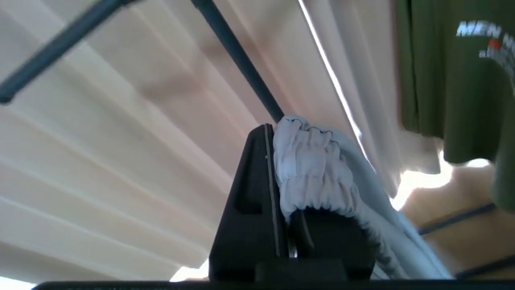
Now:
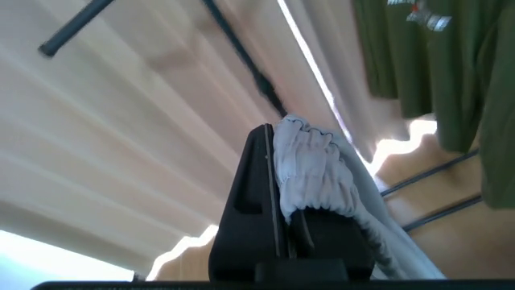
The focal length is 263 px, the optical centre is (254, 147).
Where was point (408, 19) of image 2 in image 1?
[481, 55]
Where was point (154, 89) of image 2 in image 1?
[151, 119]
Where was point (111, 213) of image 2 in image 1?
[101, 247]
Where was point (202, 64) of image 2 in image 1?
[208, 91]
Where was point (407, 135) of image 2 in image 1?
[437, 168]
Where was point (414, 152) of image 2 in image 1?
[444, 188]
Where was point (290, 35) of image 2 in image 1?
[316, 60]
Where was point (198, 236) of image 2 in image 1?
[197, 267]
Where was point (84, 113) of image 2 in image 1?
[68, 145]
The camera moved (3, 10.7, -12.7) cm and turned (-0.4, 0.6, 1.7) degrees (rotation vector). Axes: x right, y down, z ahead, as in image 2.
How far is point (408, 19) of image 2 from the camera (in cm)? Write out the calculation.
Same point in image 1: (481, 55)
Lens distortion: too large to triangulate
Depth ≈ 53.8 cm
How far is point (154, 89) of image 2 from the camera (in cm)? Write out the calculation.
Same point in image 1: (151, 119)
Lens distortion: small
With the camera's turn undone = (151, 119) rotated by (0.4, -0.6, -1.7) degrees = (147, 120)
Parallax in y = 120 - 89 = 31 px
Pixels from centre = 120 - 147 = -27 px
Depth = (focal length * move down - pixels from centre * move ahead) / parallax = (263 * 10.7 - (-27) * (-12.7)) / 31 = (2814.1 - 342.9) / 31 = 2471.2 / 31 = 79.7 cm
